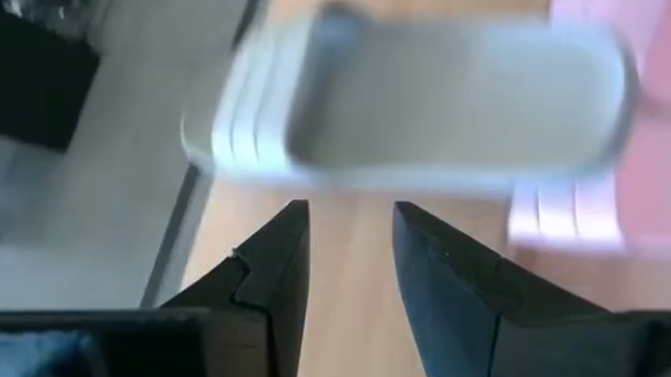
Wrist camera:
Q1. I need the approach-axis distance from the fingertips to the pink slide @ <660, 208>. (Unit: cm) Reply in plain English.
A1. Moving straight along its axis, the tool tip reaches the level of the pink slide @ <660, 208> after 14.6 centimetres.

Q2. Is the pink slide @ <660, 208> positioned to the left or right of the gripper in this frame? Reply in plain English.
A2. For alignment with the pink slide @ <660, 208>, the direction of travel is right.

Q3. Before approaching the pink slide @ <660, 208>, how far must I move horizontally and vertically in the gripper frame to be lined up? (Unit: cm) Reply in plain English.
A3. To center the pink slide @ <660, 208> on the tool axis, the gripper moves 20.7 centimetres right and 7.6 centimetres down.

